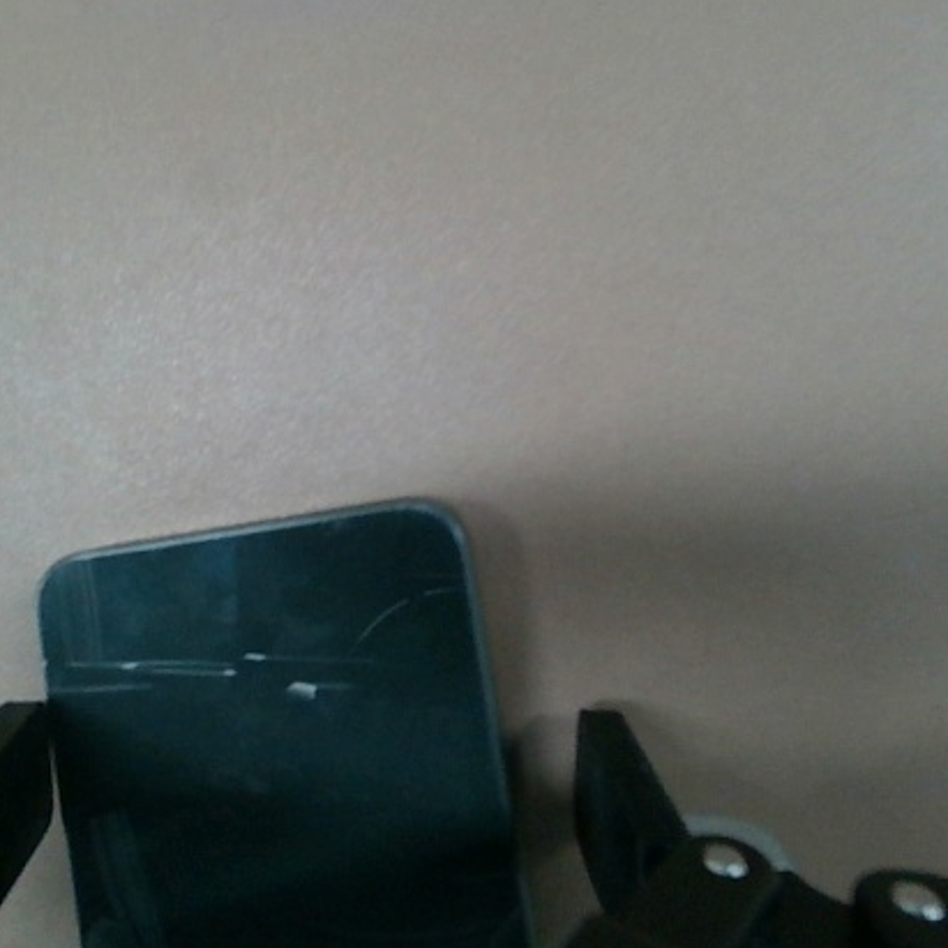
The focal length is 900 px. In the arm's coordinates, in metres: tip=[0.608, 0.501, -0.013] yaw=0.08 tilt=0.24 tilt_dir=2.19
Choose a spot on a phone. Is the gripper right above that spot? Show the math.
Phone: pixel (271, 702)
Where the gripper would land: (323, 732)
Error right in the image ≈ -0.003 m
Error up in the image ≈ 0.011 m
Image right, in the arm's axes = (cos(yaw), sin(yaw)) = (cos(0.08), sin(0.08)) = (0.997, 0.080)
Image up, in the arm's axes = (-sin(yaw), cos(yaw)) = (-0.080, 0.997)
Move = error right × image right + error up × image up = -0.003 × (0.997, 0.080) + 0.011 × (-0.080, 0.997) = (-0.004, 0.011) m
Target = tip + move = (0.608, 0.501) + (-0.004, 0.011) = (0.604, 0.512) m
Distance to move = √((-0.004)² + 0.011²) = 0.012 m
Lined up (within 0.02 m)? 0.012 < 0.02, so yes
